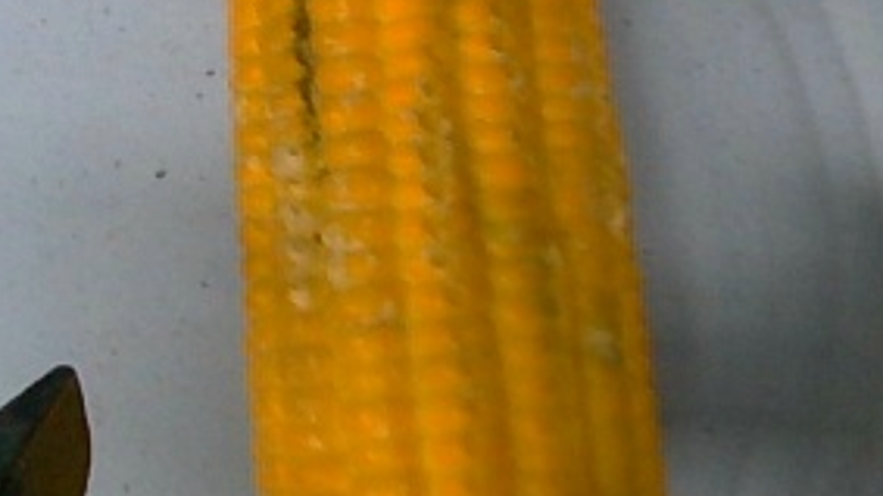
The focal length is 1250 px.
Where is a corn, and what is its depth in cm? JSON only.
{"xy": [460, 466], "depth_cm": 12.9}
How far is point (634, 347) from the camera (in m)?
0.14
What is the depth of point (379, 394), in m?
0.13
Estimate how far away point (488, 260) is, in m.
0.13
